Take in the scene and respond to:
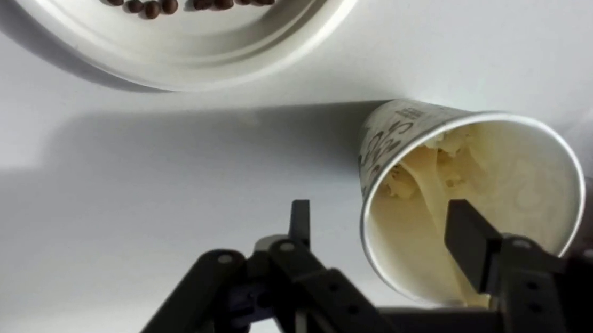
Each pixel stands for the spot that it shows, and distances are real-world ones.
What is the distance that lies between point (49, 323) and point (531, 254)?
1.104 feet

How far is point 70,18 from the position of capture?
0.222 meters

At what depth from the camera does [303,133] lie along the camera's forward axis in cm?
25.7

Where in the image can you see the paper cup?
[389,137]

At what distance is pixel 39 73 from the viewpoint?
0.797 ft

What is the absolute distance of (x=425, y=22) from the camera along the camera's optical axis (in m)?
0.235

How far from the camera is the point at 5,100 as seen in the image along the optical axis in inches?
9.78

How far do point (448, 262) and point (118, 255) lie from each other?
0.743 feet

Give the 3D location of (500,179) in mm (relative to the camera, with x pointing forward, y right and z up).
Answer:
(193, 102, -6)

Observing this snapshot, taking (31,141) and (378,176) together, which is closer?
(378,176)

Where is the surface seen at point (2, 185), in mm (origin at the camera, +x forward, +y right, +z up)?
(267, -195, -13)

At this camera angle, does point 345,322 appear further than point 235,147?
No

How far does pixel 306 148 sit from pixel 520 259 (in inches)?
6.48

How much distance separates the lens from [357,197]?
0.273 metres

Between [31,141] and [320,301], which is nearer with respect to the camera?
[320,301]

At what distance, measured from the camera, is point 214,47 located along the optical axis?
0.231 meters

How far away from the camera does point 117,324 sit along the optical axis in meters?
0.307

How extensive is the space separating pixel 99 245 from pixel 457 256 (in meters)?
0.243
